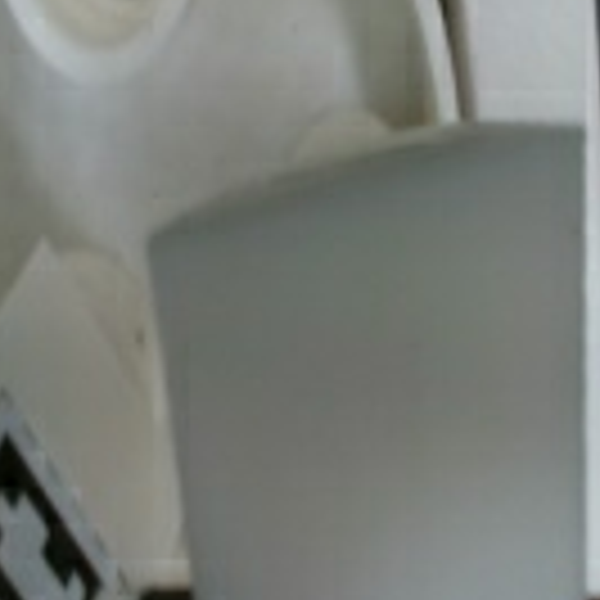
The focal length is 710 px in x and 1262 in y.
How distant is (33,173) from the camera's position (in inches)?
6.02

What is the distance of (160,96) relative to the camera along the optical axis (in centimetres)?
14.8

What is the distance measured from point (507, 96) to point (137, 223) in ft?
0.259

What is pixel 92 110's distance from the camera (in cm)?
14.9

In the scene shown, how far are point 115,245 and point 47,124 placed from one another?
0.064 feet

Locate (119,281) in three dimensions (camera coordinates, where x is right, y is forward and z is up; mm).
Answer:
(-38, 155, 2)

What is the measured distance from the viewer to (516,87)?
0.116m

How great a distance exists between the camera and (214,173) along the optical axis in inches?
5.90

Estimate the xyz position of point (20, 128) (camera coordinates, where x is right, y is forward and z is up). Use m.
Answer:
(-0.058, 0.151, 0.020)

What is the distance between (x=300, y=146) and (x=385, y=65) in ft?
0.067

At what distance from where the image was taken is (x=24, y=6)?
13.4cm

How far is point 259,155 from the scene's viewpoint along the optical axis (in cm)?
14.8

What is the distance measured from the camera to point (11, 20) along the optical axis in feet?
0.482

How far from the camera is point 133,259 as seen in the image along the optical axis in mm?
155

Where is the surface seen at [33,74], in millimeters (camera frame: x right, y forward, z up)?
(-54, 149, 26)

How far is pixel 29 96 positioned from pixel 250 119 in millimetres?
45

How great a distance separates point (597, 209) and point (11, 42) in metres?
0.115
